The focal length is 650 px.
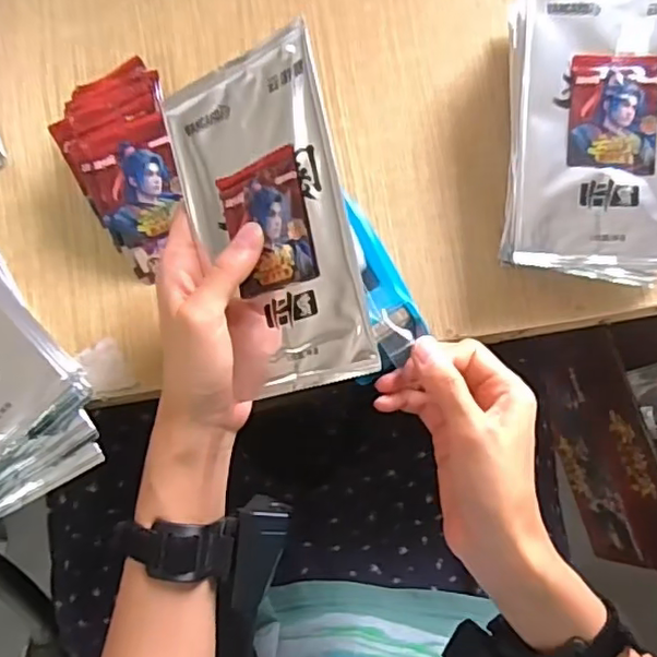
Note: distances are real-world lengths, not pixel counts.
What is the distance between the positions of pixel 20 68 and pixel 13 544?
0.921m

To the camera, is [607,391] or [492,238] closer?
[492,238]

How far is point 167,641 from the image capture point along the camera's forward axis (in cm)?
35.8

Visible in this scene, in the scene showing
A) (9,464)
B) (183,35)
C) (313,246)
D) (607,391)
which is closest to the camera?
(313,246)

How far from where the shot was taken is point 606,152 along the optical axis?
41.0 cm

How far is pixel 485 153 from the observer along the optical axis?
458 mm

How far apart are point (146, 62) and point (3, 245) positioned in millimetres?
158

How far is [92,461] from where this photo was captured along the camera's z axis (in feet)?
1.336

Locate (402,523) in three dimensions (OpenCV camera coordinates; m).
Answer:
(0.063, 0.168, 0.531)

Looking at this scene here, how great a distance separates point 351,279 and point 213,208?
0.343 ft

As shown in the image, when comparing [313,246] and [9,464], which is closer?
[313,246]

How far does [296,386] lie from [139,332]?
12.9 centimetres

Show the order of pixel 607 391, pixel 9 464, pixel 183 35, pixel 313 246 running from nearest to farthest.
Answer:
pixel 313 246
pixel 9 464
pixel 183 35
pixel 607 391

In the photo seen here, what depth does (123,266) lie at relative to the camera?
445mm

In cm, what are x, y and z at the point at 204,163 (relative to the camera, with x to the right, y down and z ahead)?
(-7.0, -9.0, 39.2)

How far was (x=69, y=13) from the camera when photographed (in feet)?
1.641

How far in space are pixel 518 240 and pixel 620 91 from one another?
0.107m

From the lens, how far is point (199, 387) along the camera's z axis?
35.6 cm

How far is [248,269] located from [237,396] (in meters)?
0.077

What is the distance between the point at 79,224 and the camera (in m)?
0.456

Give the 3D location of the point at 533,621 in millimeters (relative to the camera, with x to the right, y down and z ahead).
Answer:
(117, 167, 342)

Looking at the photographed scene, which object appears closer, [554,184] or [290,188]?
[290,188]

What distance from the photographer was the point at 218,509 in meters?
0.392
